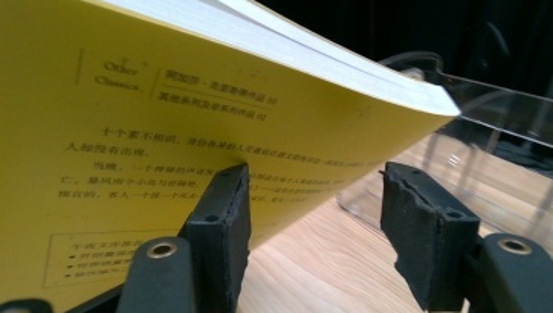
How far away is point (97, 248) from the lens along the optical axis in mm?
128

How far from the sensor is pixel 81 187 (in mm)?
106

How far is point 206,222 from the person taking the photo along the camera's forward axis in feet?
0.232

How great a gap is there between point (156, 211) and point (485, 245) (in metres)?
0.108

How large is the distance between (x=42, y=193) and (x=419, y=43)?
1.573 meters

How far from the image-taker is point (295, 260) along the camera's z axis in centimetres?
28.4

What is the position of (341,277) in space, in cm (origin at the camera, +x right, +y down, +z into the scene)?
(5.4, 9.9, 26.9)

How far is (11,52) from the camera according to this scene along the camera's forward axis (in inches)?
2.93

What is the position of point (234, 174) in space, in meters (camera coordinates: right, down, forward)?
(-0.014, 0.006, 0.110)

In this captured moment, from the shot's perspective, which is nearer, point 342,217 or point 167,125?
point 167,125

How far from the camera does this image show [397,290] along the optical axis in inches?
10.10

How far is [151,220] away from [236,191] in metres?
0.060

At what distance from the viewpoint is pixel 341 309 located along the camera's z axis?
24.2 centimetres

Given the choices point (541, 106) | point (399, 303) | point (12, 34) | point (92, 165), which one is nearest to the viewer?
point (12, 34)

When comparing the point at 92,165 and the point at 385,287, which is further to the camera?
the point at 385,287

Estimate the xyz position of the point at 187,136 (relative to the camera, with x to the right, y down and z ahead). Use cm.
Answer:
(-2.9, -0.6, 10.9)

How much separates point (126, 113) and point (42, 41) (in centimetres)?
2.6

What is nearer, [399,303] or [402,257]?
[402,257]

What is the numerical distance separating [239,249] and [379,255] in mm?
241

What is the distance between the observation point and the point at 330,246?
0.980ft

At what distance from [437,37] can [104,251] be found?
1.554 meters

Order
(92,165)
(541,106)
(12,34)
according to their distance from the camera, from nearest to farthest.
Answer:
(12,34) → (92,165) → (541,106)

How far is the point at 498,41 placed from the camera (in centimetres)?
131.5
